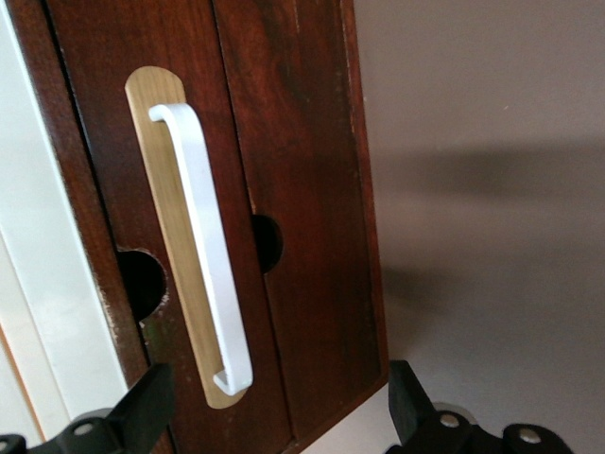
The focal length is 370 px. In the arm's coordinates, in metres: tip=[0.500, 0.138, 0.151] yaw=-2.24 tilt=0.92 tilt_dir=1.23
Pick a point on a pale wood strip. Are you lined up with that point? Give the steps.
Pale wood strip: at (175, 255)
Spot straight below the gripper: (460, 248)
Gap right in the image ≈ -0.080 m
Gap up in the image ≈ 0.019 m
Image right, in the arm's axes = (cos(yaw), sin(yaw)) = (cos(-2.24), sin(-2.24)) = (-0.620, -0.784)
Image up, in the arm's axes = (-sin(yaw), cos(yaw)) = (0.784, -0.620)
Move = gap right * image right + gap up * image up = -0.080 * (-0.620, -0.784) + 0.019 * (0.784, -0.620) = (0.064, 0.051) m
Target = tip + move = (0.500, 0.138) + (0.064, 0.051) = (0.564, 0.189) m
Distance to move = sqrt(0.064^2 + 0.051^2) = 0.082 m
Lined up (within 0.02 m)? 0.082 >= 0.02, so no
